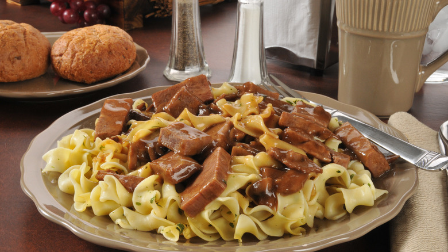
Operator: whats closer to the camera the fork tine at pixel [286, 88] or the sliced beef at pixel [207, 183]
Robot: the sliced beef
Operator: How far is the bread roll at pixel [93, 53] from me, looking through this camera?
Robot: 0.639 metres
Operator: Find the distance between the surface at [79, 80] and the camera.
Robot: 0.645 metres
Operator: Report the depth value at the surface at [75, 76].
Robot: 0.642 metres
Operator: At what distance from the camera does the surface at [81, 145] appear?
Robot: 0.516 metres
Operator: I'd like the distance from the camera to the surface at [198, 141].
Robot: 0.471 metres
